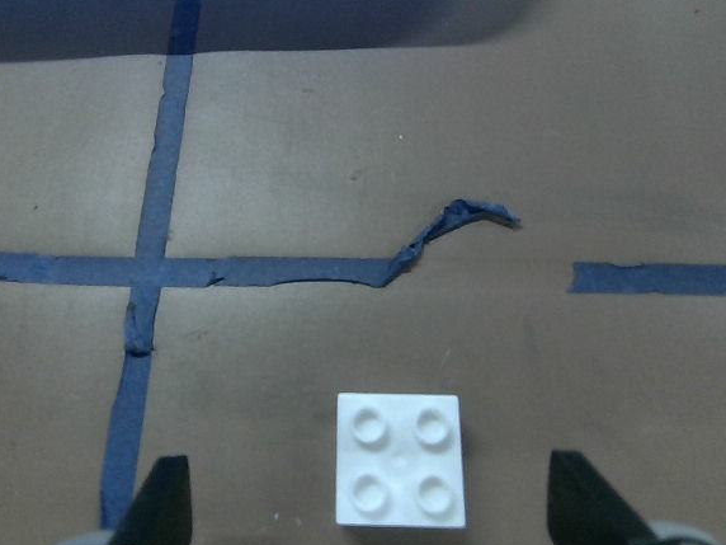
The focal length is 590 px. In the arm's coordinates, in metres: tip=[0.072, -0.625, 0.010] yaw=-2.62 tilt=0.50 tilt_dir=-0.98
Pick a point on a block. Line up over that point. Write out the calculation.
Block: pixel (401, 459)
Going straight down, the gripper lands at: (367, 472)
Offset right in the picture: about 0.009 m
Offset up in the picture: about 0.003 m
Picture right, in the arm's axes = (cos(yaw), sin(yaw)) = (cos(-2.62), sin(-2.62)) = (-0.867, -0.498)
Picture up, in the arm's axes = (-sin(yaw), cos(yaw)) = (0.498, -0.867)
Move = offset right * picture right + offset up * picture up = 0.009 * (-0.867, -0.498) + 0.003 * (0.498, -0.867) = (-0.006, -0.007) m
Goal = tip + move = (0.072, -0.625) + (-0.006, -0.007) = (0.066, -0.632) m
Length of the move = sqrt((-0.006)^2 + (-0.007)^2) = 0.009 m
Lined up before moving (within 0.02 m)? 0.009 < 0.02, so yes
